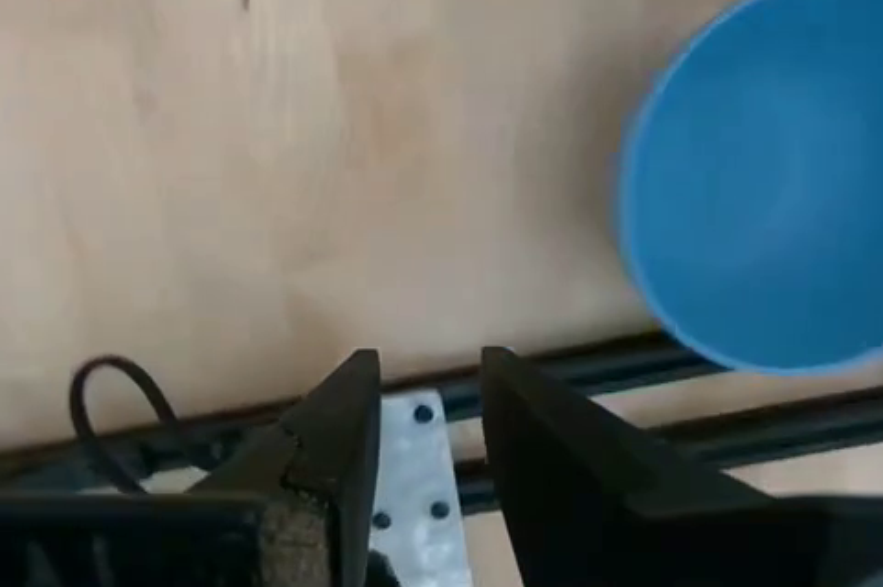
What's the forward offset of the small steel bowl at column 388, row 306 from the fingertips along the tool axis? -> No small steel bowl in view, so I can't say.
Check whether the camera can see a blue bowl. -> yes
